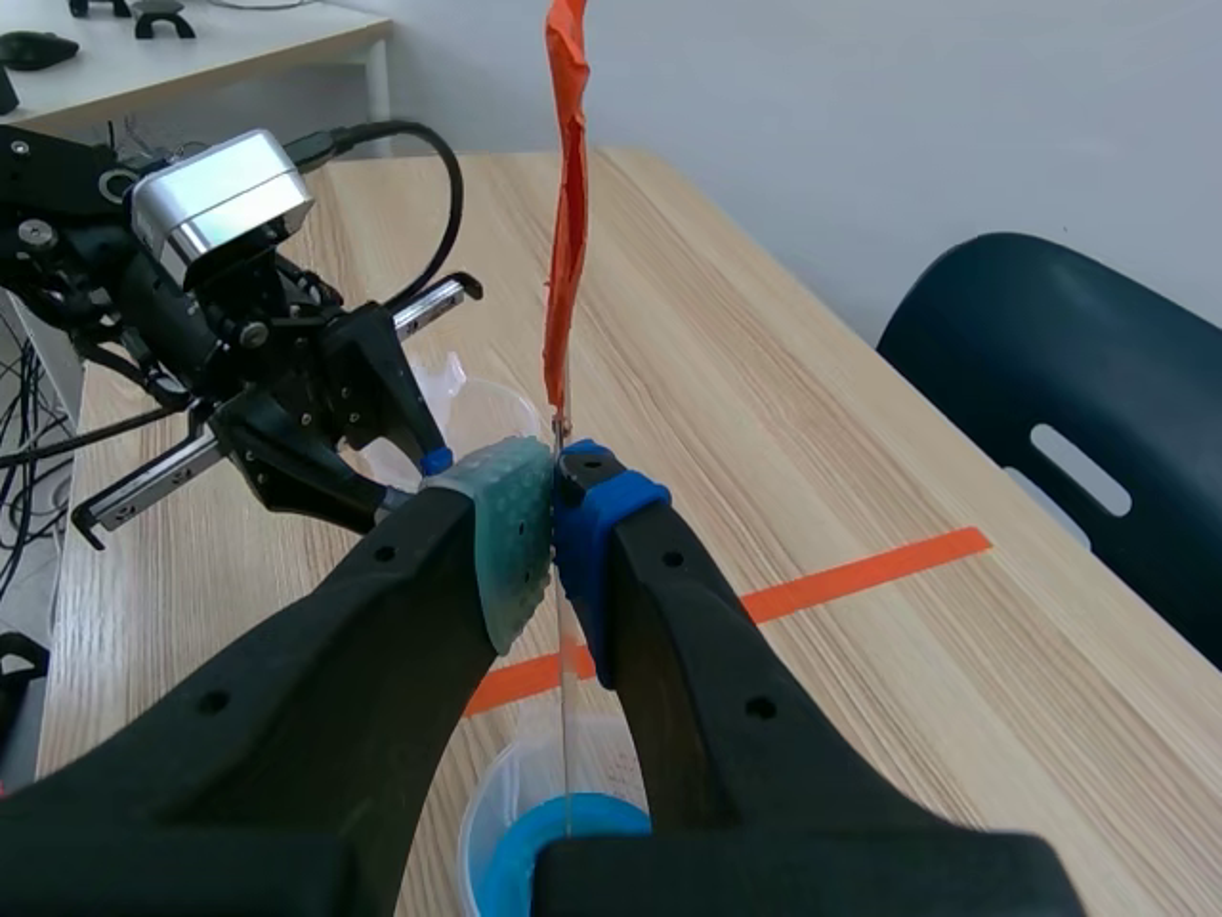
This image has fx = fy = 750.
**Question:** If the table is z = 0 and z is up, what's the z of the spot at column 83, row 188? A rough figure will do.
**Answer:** 22 centimeters

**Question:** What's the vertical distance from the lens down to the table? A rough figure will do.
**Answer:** 35 centimeters

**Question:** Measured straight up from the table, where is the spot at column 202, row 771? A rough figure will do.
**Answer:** 30 centimeters

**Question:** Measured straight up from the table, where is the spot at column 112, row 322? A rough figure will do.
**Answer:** 18 centimeters

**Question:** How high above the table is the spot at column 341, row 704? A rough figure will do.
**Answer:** 28 centimeters

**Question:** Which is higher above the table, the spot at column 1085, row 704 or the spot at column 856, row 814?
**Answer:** the spot at column 856, row 814

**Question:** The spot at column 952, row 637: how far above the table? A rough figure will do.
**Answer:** 0 centimeters

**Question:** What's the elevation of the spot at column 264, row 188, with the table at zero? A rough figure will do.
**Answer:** 25 centimeters

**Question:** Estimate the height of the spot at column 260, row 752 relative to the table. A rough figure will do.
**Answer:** 29 centimeters

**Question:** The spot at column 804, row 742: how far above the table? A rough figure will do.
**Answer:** 30 centimeters

